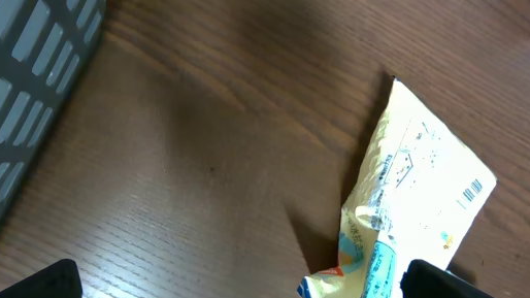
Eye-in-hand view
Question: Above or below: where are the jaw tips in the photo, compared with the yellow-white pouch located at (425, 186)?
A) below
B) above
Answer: A

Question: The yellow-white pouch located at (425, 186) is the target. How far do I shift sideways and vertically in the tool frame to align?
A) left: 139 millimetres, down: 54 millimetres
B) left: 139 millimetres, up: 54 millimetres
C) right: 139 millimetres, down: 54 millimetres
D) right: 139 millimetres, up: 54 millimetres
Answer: C

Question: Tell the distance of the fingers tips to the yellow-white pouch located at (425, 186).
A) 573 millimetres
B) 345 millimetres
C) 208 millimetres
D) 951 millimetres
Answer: C

